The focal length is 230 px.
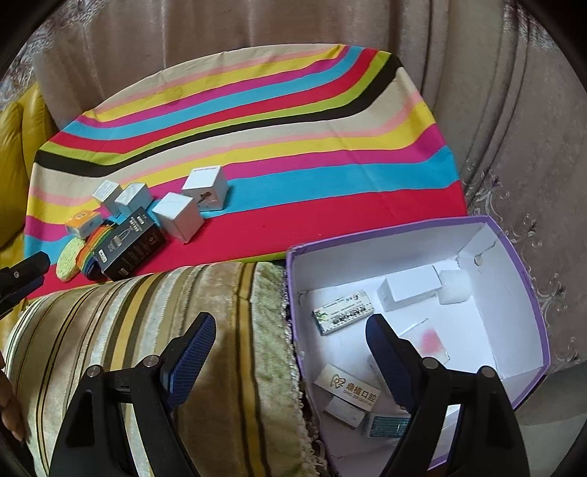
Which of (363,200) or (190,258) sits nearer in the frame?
(190,258)

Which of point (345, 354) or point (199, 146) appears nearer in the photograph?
point (345, 354)

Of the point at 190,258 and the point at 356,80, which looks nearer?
the point at 190,258

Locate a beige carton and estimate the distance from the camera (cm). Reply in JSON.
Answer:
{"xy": [350, 385], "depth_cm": 22.4}

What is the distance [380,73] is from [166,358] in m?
0.524

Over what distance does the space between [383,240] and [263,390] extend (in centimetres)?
19.4

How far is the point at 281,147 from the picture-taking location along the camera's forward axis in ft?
1.099

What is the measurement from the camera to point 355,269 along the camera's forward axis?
278 mm

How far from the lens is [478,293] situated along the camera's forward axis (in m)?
0.268

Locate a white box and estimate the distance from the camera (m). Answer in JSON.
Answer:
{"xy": [409, 286], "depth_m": 0.261}

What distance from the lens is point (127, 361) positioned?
104 mm

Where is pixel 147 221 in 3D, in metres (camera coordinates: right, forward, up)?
(-0.154, 0.210, 0.036)

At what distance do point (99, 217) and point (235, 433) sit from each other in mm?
358

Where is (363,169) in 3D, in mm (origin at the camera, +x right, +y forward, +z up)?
(105, 293, 120)

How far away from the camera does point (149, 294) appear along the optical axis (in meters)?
0.152

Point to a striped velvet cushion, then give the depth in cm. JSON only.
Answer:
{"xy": [183, 312], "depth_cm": 14.1}

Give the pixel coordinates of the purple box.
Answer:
(514, 257)

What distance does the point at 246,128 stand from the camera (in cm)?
38.9

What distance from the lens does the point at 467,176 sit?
714 mm

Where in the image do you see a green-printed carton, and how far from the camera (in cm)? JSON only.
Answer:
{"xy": [343, 306], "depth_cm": 26.8}

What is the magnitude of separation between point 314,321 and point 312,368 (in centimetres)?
6.1

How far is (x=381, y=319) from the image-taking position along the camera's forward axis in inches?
4.05
